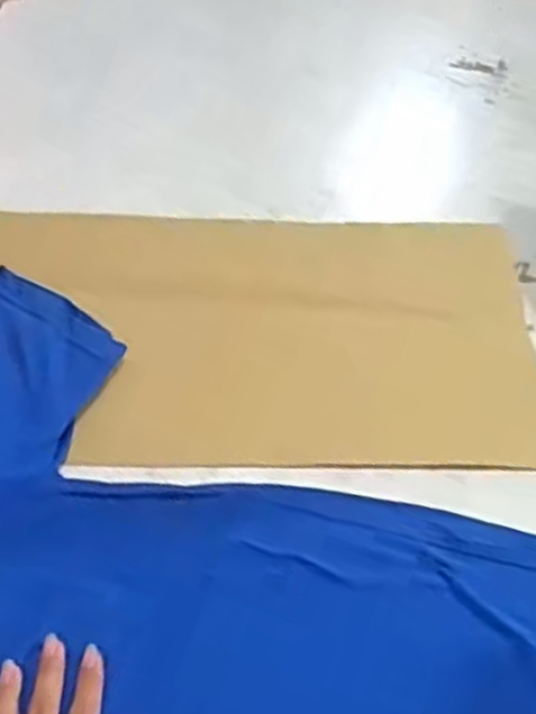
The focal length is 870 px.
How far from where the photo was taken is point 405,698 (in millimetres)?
488

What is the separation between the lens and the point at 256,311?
671mm

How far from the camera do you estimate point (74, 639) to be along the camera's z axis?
1.679 ft

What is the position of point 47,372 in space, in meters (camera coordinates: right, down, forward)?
(-0.160, 0.011, 0.642)

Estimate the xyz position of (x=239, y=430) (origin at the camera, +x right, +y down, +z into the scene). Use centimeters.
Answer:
(-2.0, 5.2, 61.3)

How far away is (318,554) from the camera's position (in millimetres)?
551

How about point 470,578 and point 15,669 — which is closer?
point 15,669

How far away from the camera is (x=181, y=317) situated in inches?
26.28

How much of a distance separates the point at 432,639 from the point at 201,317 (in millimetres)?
292

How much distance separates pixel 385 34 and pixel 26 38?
42.1 centimetres

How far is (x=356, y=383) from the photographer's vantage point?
63.5cm

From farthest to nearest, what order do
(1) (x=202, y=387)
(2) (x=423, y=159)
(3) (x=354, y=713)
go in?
(2) (x=423, y=159)
(1) (x=202, y=387)
(3) (x=354, y=713)

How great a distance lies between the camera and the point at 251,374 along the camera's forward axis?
25.06 inches

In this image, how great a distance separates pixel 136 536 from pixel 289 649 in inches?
4.78

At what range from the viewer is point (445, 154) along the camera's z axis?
0.89 m

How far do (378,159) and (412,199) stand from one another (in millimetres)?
70

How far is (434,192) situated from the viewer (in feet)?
2.76

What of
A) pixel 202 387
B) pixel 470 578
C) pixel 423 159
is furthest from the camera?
pixel 423 159

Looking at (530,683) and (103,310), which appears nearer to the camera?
(530,683)

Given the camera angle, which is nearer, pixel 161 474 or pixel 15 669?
pixel 15 669

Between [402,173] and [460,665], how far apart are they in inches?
20.24

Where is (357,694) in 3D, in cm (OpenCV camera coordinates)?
(5.1, 19.2, 49.1)

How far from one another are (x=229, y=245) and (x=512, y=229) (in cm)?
27.3
